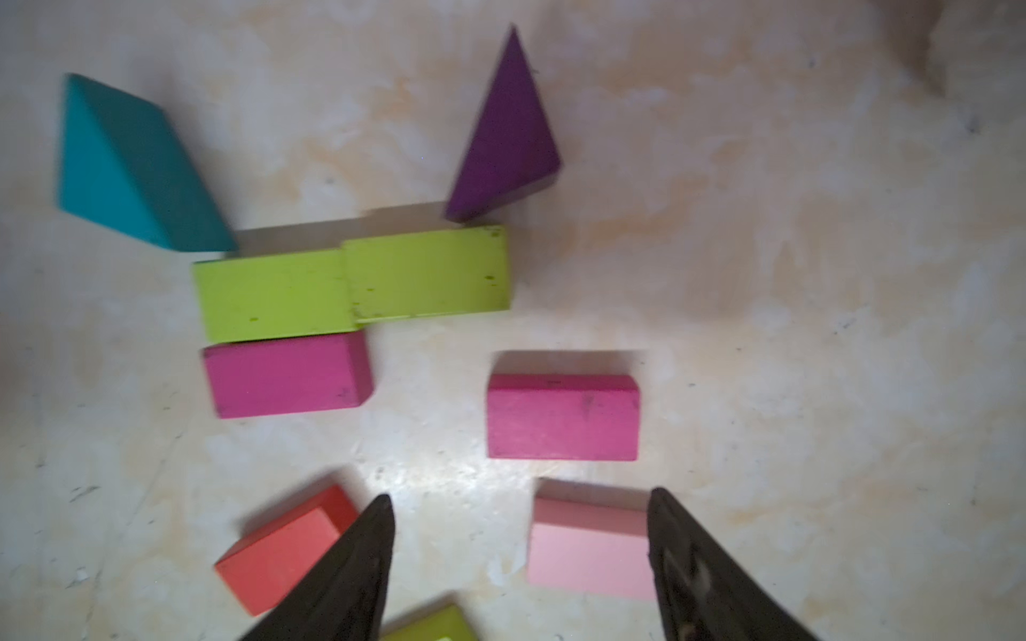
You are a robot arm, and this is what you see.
object length the magenta block near 553,417 (centimeters)	5.9
the magenta block near 553,417 observed depth (centimeters)	13.9
distance camera to the smooth red rectangular block near 265,564 (centimeters)	15.7
